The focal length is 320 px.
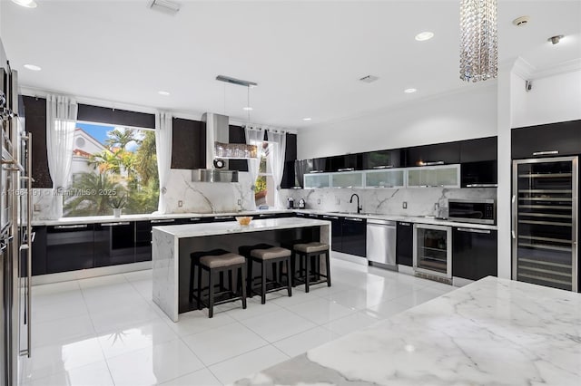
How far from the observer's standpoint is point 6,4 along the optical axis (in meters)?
2.59

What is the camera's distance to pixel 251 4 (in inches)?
102

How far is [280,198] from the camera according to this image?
301 inches

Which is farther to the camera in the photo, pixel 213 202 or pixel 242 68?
pixel 213 202

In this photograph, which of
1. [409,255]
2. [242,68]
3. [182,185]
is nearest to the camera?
[242,68]

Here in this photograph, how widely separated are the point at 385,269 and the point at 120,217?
448 cm

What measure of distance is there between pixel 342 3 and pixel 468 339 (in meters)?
2.55

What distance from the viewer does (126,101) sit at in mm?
5449

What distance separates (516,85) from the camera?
4.03 metres

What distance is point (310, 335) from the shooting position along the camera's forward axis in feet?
9.75

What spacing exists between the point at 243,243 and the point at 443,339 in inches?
130

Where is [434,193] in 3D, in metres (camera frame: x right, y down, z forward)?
(2.39, 0.01, 5.29)

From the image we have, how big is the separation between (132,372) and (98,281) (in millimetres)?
2902

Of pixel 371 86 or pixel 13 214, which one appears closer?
pixel 13 214

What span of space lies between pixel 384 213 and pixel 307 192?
222 cm

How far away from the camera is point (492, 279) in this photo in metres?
1.72

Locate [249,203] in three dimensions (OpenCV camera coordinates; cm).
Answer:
(-91, 23, 705)

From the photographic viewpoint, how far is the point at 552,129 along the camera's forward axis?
11.7ft

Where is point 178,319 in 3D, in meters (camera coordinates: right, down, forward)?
(-1.17, 1.32, 3.33)

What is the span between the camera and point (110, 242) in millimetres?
5004

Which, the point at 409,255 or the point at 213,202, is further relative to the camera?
the point at 213,202

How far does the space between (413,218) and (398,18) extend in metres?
3.21

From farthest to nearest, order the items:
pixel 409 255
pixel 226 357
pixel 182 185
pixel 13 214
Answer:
pixel 182 185 → pixel 409 255 → pixel 226 357 → pixel 13 214
